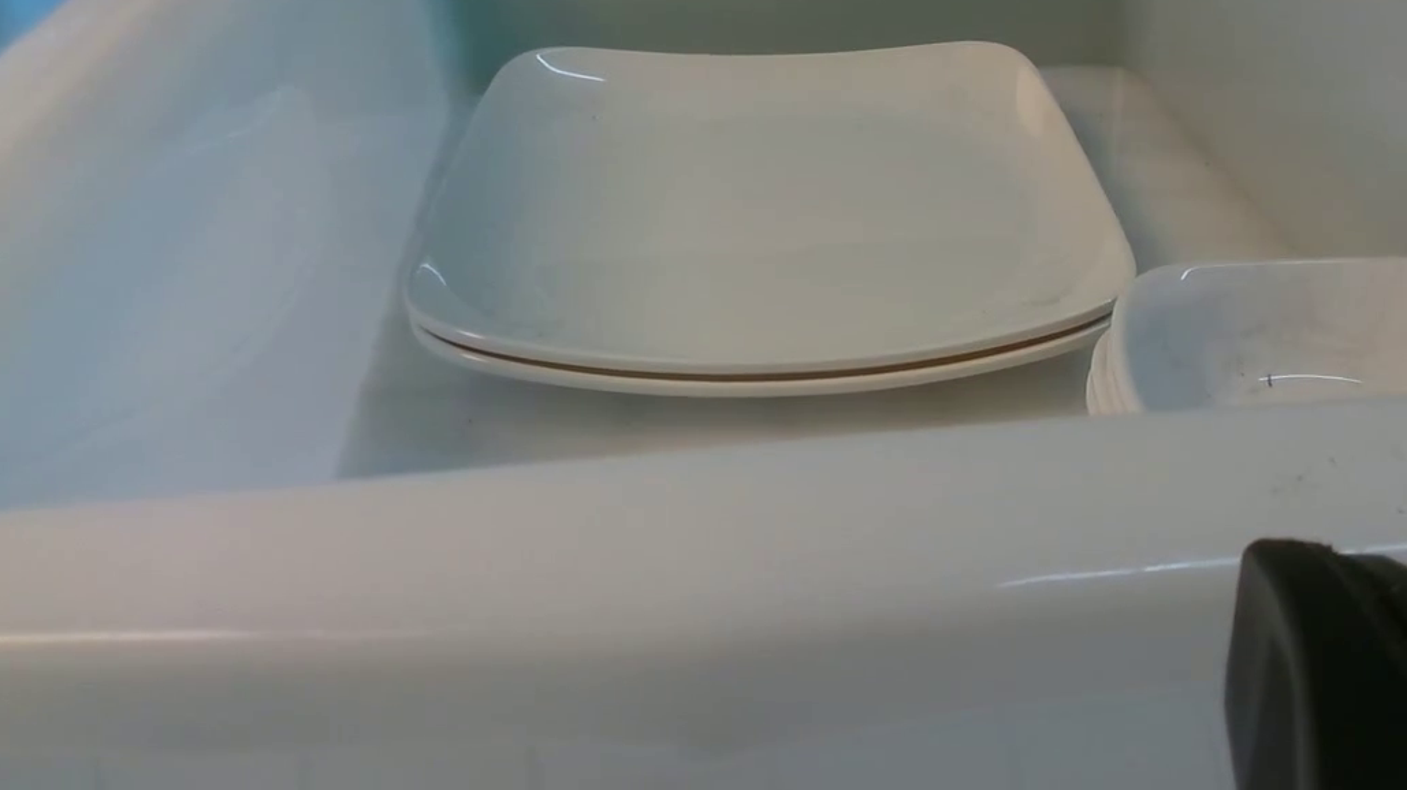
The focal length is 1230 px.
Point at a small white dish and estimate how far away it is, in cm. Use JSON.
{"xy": [1370, 327], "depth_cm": 36.3}
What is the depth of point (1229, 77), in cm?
52.7
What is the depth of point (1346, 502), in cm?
14.0
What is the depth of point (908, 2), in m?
0.596
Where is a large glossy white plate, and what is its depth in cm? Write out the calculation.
Position in the image: (714, 213)
Opposite edges: (427, 215), (1109, 206)
Size in the image = sqrt((1109 - 427)^2 + (215 - 206)^2) = 682 px
True size ≈ 24.6 cm
Distance = focal length * true size / size in the image = 1230 * 24.6 / 682 = 44.4 cm
